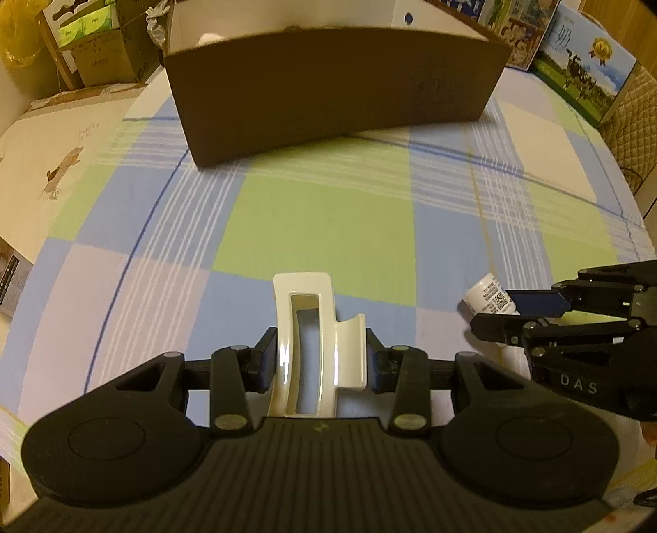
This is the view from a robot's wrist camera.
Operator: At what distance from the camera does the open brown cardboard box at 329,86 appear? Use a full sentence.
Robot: The open brown cardboard box at 329,86 appears at a camera distance of 0.227 m.
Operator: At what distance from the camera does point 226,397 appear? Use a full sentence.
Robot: Point 226,397 appears at a camera distance of 0.072 m.
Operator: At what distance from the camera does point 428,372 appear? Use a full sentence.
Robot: Point 428,372 appears at a camera distance of 0.084 m.
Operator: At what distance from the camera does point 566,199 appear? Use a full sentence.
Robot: Point 566,199 appears at a camera distance of 0.287 m.
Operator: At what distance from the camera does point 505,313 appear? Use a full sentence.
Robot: Point 505,313 appears at a camera distance of 0.183 m.
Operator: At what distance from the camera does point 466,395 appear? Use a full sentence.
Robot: Point 466,395 appears at a camera distance of 0.073 m.
